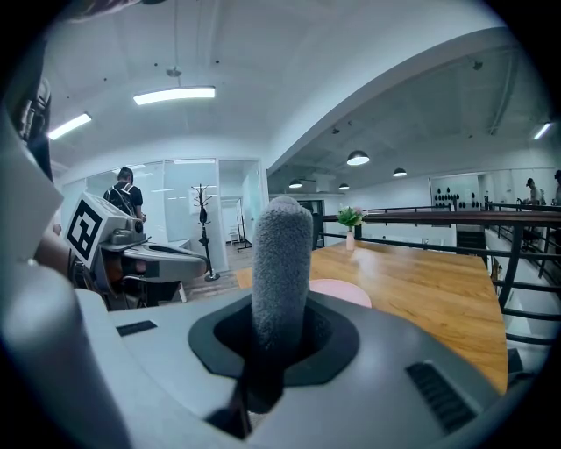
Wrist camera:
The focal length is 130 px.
Distance of the surface at [181, 238] from the lens in metres?
2.27 m

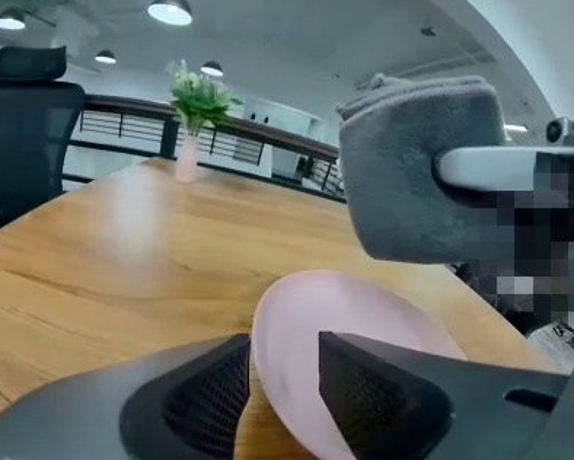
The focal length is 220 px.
Distance of the surface at [200, 31] from the lens in metres?
3.31 m

